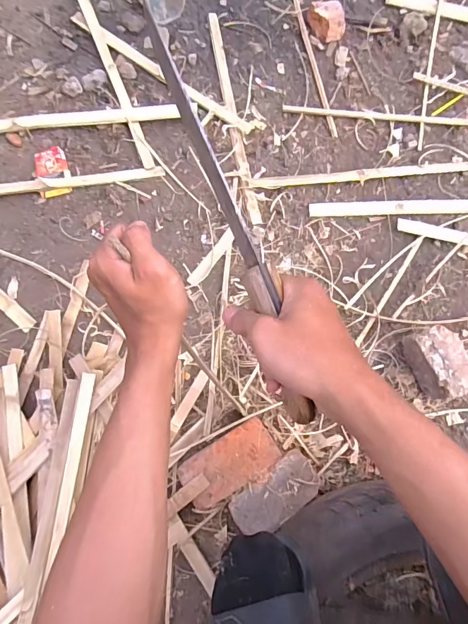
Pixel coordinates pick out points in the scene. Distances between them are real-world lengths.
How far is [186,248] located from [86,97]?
17.09 inches

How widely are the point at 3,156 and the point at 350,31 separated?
856 millimetres

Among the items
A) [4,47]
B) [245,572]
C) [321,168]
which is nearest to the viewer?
[245,572]

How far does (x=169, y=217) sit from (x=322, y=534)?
641 mm

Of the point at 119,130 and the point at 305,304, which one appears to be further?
the point at 119,130

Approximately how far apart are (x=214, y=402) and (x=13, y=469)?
36.2 centimetres

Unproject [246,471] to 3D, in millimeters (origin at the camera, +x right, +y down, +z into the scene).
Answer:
(21, 281, 722)

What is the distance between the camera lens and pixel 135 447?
0.309 meters

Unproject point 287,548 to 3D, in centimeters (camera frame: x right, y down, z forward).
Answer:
(6.0, 26.6, 46.2)

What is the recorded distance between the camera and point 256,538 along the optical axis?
0.451m

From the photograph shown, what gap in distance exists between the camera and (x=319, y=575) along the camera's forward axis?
56.1 cm

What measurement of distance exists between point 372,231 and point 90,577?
784mm

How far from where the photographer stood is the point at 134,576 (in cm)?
27.7

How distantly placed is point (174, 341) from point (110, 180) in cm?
64.9

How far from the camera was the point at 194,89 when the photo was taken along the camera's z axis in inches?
36.66

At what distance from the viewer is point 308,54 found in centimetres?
95.8

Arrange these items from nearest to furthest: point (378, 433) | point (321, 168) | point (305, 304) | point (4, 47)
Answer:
1. point (378, 433)
2. point (305, 304)
3. point (321, 168)
4. point (4, 47)

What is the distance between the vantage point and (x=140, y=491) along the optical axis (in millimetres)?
298

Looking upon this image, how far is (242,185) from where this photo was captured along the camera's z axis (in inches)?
34.21

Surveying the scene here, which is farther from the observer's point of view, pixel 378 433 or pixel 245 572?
pixel 245 572

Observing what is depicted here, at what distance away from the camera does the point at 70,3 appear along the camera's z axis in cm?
101.8

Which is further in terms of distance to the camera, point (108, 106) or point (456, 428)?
point (108, 106)

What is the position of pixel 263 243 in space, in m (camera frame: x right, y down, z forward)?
(0.061, -0.142, 0.844)
